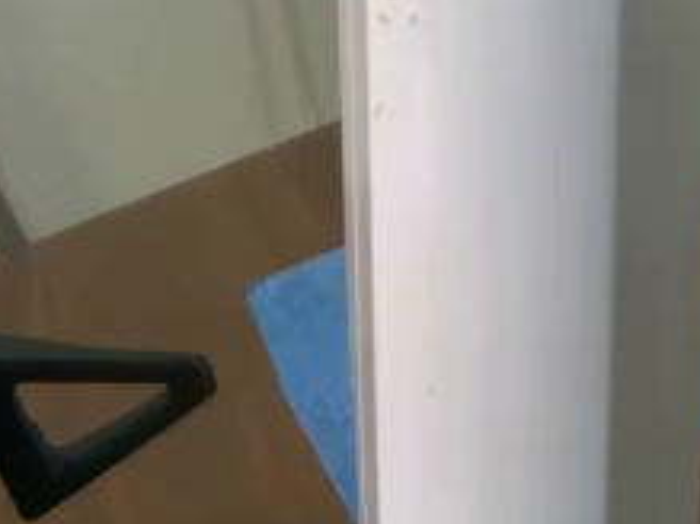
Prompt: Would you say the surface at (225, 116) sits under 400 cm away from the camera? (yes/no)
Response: yes

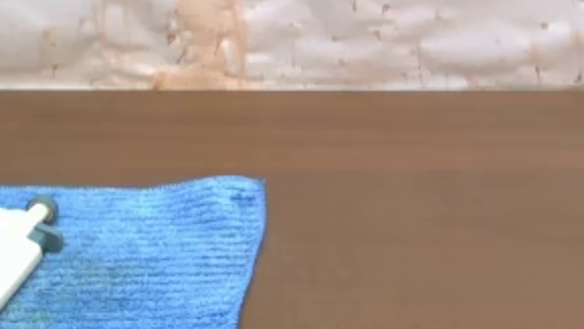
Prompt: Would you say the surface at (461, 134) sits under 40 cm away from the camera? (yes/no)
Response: no

